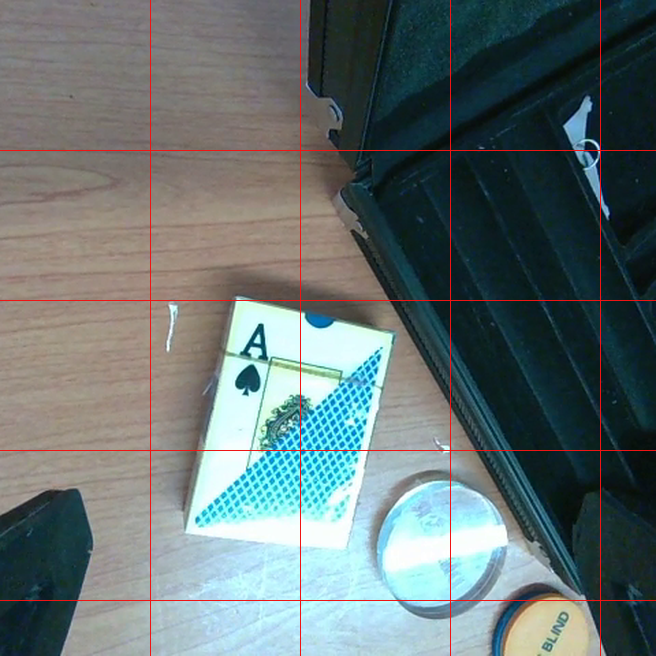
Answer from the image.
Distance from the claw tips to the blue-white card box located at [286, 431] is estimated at 0.109 m.
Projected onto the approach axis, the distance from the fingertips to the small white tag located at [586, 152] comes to 0.191 m.
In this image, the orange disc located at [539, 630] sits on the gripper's right.
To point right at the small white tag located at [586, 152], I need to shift 0.120 m to the right and 0.043 m up.
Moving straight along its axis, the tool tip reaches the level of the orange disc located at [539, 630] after 0.100 m.
